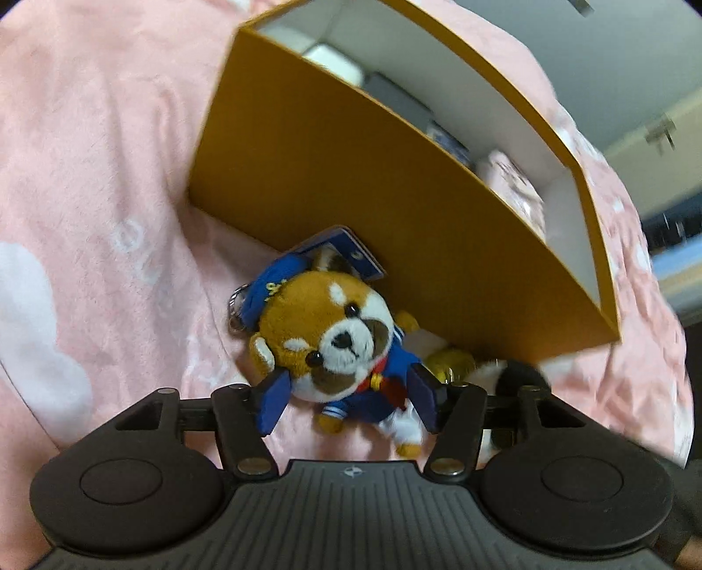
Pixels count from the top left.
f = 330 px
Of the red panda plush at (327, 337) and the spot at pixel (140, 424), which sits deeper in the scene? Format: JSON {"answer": "red panda plush at (327, 337)"}
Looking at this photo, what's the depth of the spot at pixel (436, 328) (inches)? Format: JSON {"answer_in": 8.7}
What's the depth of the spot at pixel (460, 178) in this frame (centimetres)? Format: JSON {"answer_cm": 11.0}
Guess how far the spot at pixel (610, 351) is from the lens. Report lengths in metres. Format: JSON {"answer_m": 0.281}
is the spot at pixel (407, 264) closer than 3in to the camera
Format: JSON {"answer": false}
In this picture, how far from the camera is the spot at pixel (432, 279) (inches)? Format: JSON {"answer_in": 6.7}
